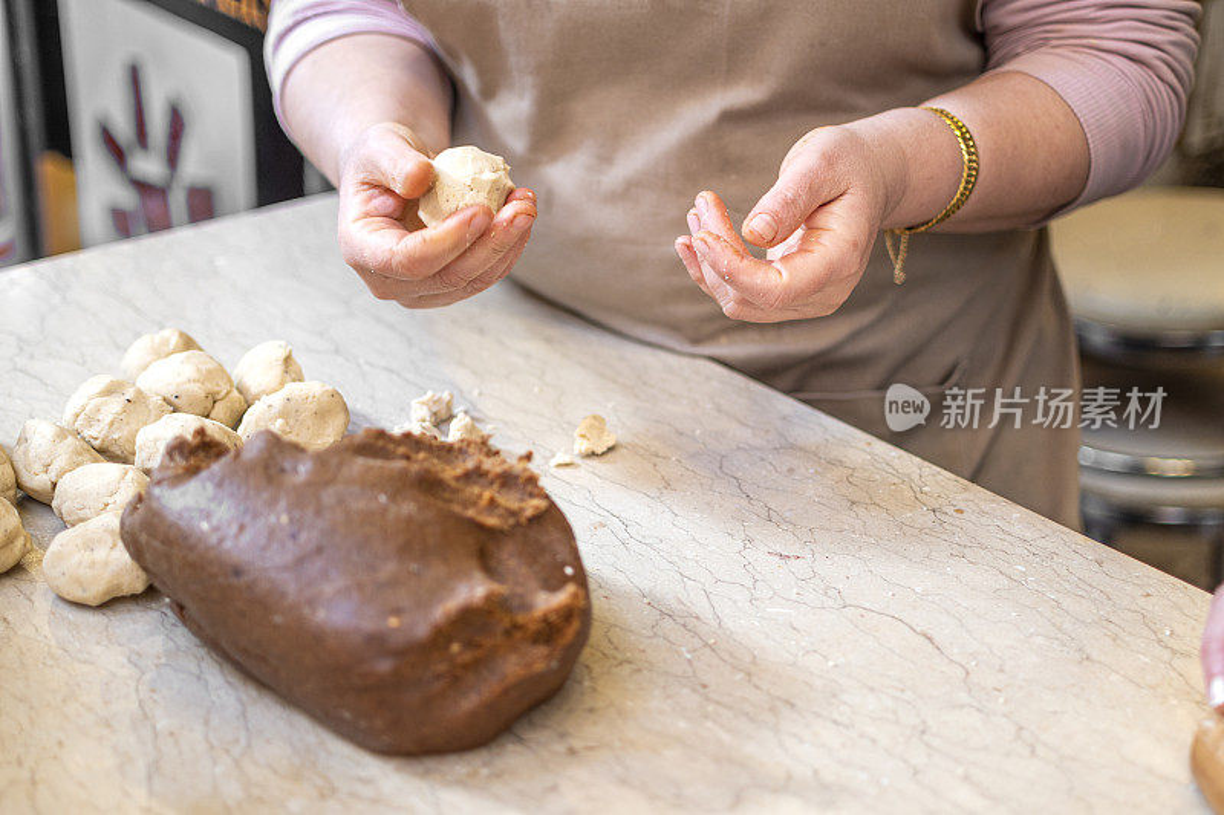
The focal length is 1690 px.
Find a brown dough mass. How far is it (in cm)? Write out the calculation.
Position in the image: (371, 581)
Endpoints: (127, 508), (582, 641)
Span in the image = sqrt((582 - 127)^2 + (641 - 508)^2) = 474 px
Real span ≈ 17.9 cm
Depth = focal length * real span / span in the image = 1690 * 17.9 / 474 = 63.8 cm
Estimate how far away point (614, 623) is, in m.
0.698
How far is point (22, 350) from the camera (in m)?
0.860
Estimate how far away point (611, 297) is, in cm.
89.9
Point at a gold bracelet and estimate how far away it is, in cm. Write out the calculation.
Position in the image: (947, 210)
Endpoints: (892, 280), (970, 133)
Span in the image = sqrt((970 - 892)^2 + (280 - 133)^2) = 166 px
Real span ≈ 7.9 cm
Depth = focal length * real span / span in the image = 1690 * 7.9 / 166 = 80.4 cm
